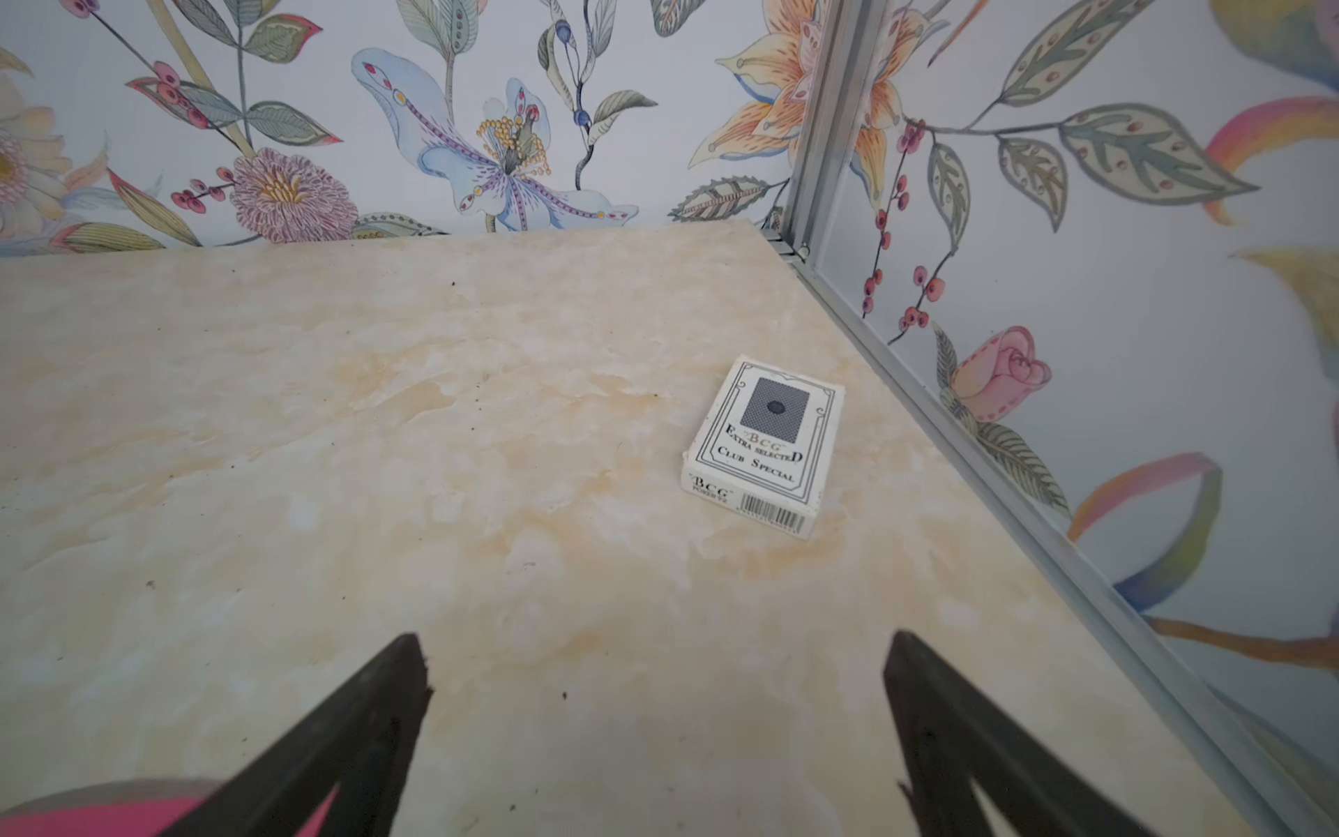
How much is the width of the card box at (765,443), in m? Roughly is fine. 0.07 m
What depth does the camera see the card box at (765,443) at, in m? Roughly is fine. 0.24 m
